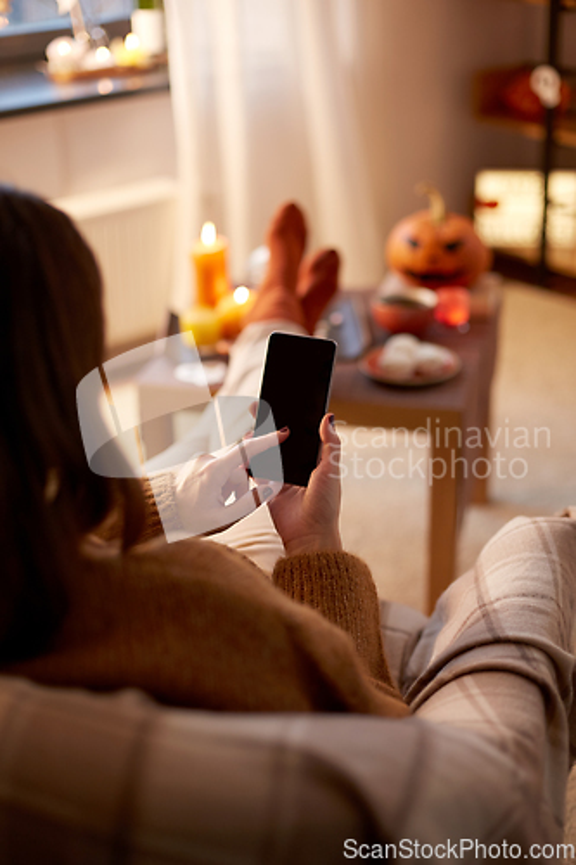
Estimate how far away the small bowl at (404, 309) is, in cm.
147.9
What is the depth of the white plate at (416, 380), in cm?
134.4
